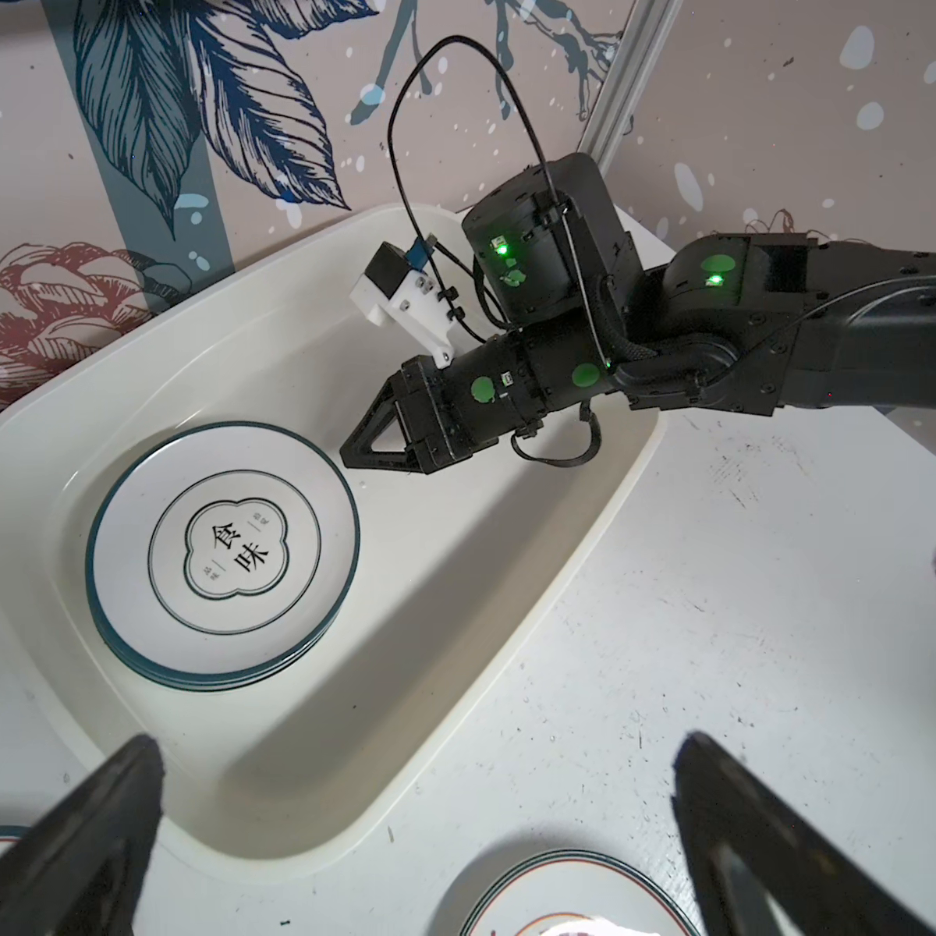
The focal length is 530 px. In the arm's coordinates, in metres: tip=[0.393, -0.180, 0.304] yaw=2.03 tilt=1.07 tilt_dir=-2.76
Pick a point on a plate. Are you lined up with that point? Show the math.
Plate: at (225, 528)
Going straight down, the gripper lands at: (352, 815)
Error right in the picture ≈ -0.099 m
Error up in the picture ≈ 0.170 m
Picture right, in the arm's axes = (cos(yaw), sin(yaw)) = (cos(2.03), sin(2.03)) = (-0.443, 0.896)
Picture up, in the arm's axes = (-sin(yaw), cos(yaw)) = (-0.896, -0.443)
Move = error right × picture right + error up × picture up = -0.099 × (-0.443, 0.896) + 0.170 × (-0.896, -0.443) = (-0.108, -0.164) m
Goal = tip + move = (0.393, -0.180) + (-0.108, -0.164) = (0.285, -0.344) m
Length of the move = √((-0.108)² + (-0.164)²) = 0.196 m
Lined up (within 0.02 m)? 0.196 ≥ 0.02, so no
